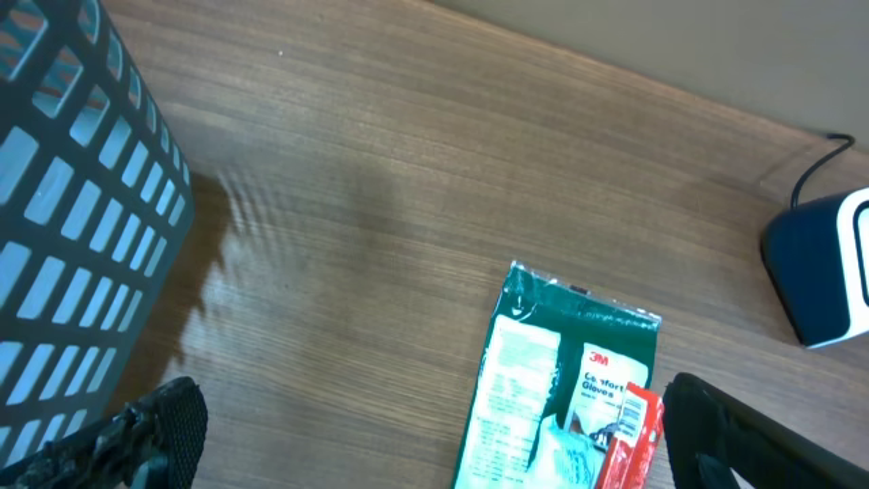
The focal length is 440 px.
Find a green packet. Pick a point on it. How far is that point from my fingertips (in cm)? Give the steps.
Where the fingertips would meet: at (430, 401), depth ~ 9.5 cm
Green packet: at (572, 341), depth ~ 34.4 cm
Ahead = object depth - fingertip depth = 34.4 - 9.5 = 24.9 cm
Right of the fingertips ~ 10.8 cm
Down from the fingertips ~ 4.1 cm
Total distance = sqrt(ahead**2 + right**2 + down**2) = sqrt(24.9**2 + 10.8**2 + 4.1**2) = 27.4 cm
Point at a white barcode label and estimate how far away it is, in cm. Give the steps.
Position in the image: (632, 419)
Edges: (626, 440), (637, 397)
Apparent size = sqrt((637 - 626)**2 + (440 - 397)**2) = 44 px
True size ~ 3.3 cm
Distance = focal length * true size / apparent size = 440 * 3.3 / 44 = 33.0 cm
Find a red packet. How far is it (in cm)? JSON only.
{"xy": [632, 446], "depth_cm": 32.8}
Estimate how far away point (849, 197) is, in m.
0.325
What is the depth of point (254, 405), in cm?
31.2
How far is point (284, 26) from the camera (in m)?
0.407
